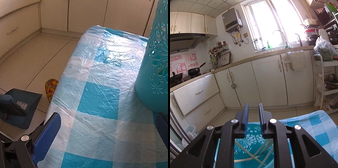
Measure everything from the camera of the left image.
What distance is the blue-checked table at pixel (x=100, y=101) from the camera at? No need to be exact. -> Roughly 17 centimetres.
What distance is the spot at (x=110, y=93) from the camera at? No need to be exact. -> Roughly 18 centimetres.
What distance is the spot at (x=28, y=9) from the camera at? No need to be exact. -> Roughly 89 centimetres.
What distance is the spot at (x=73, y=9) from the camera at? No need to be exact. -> Roughly 94 centimetres.
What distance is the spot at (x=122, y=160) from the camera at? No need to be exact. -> Roughly 11 centimetres.
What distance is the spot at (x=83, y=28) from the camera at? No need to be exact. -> Roughly 106 centimetres.
